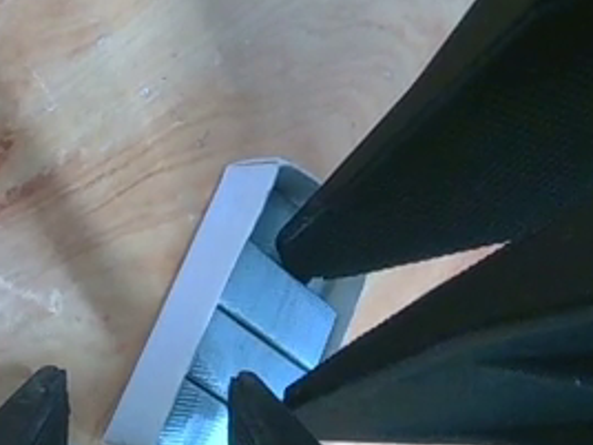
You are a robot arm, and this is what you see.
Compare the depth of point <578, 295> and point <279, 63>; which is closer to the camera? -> point <578, 295>
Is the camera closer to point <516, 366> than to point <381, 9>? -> Yep.
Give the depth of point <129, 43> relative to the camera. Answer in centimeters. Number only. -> 15.8
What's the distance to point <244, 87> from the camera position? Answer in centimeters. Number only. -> 17.6
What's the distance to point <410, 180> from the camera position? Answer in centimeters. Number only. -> 15.0
